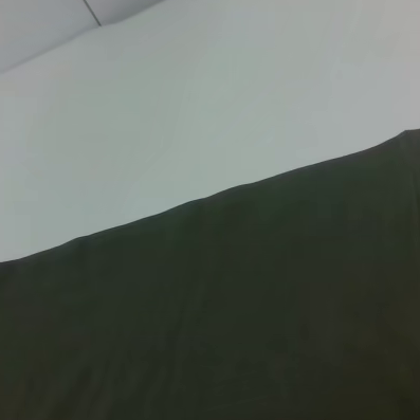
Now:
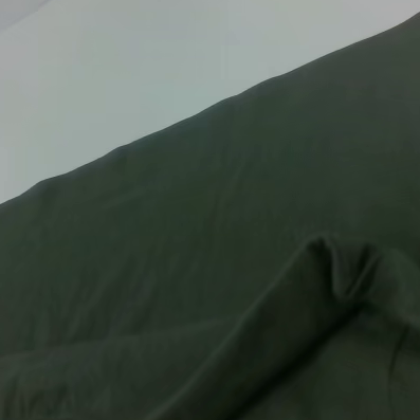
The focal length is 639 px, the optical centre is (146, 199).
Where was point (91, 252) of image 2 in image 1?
[42, 355]
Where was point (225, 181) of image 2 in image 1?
[192, 293]
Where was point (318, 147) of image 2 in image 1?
[291, 269]
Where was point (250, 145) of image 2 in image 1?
[218, 256]
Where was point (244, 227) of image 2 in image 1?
[212, 350]
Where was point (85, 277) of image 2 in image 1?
[33, 385]
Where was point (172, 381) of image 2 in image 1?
out of view
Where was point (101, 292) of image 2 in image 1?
[50, 406]
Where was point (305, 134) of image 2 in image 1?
[276, 253]
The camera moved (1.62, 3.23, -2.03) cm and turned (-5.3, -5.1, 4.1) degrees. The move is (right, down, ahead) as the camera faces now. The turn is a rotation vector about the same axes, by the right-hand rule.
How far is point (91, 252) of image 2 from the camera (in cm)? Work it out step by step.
Match in image 1: (42, 355)
Lens distortion: small
Corrected for the turn = (42, 355) rotated by (5.3, 5.1, -4.1) degrees = (110, 297)
Parallax in y = 297 − 252 = 45 px
Pixels from centre = 297 − 199 = 98 px
Depth = (focal length × move down − pixels from centre × move ahead) ÷ parallax = (639 × 3.23 − 98 × (-2.03)) ÷ 45 = (2063.97 − (-198.94)) ÷ 45 = 2262.91 ÷ 45 = 50.3 cm
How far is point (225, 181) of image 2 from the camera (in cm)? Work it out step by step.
Match in image 1: (192, 293)
Lens distortion: small
Corrected for the turn = (192, 293) rotated by (5.3, 5.1, -4.1) degrees = (254, 228)
Parallax in y = 228 − 181 = 47 px
Pixels from centre = 228 − 199 = 29 px
Depth = (focal length × move down − pixels from centre × move ahead) ÷ parallax = (639 × 3.23 − 29 × (-2.03)) ÷ 47 = (2063.97 − (-58.87)) ÷ 47 = 2122.84 ÷ 47 = 45.2 cm
